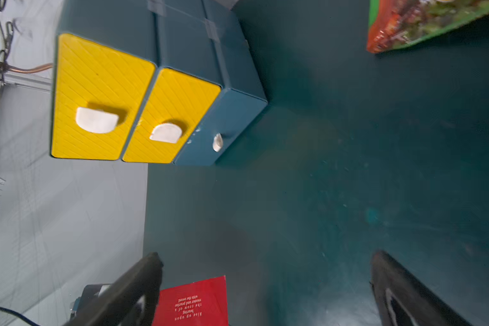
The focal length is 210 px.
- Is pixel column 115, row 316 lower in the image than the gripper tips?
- Yes.
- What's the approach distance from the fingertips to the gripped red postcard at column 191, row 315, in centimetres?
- The forward offset of the gripped red postcard at column 191, row 315 from the gripper's fingertips along the gripper's axis is 7.3 centimetres.
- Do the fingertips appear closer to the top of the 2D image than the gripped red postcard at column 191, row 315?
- Yes.
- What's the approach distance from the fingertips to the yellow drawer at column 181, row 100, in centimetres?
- The forward offset of the yellow drawer at column 181, row 100 from the gripper's fingertips along the gripper's axis is 18.1 centimetres.
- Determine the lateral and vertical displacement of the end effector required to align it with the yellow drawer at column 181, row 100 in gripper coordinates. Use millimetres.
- In the tool frame, pointing the fingers straight at the yellow drawer at column 181, row 100 calls for a shift of 93 millimetres left and 20 millimetres up.
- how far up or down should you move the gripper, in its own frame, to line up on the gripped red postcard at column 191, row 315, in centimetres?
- The gripper's vertical error to the gripped red postcard at column 191, row 315, expressed in its own frame, is 18.1 centimetres down.
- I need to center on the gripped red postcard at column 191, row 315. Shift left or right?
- Aligning the TCP with the gripped red postcard at column 191, row 315 requires a shift to the left.
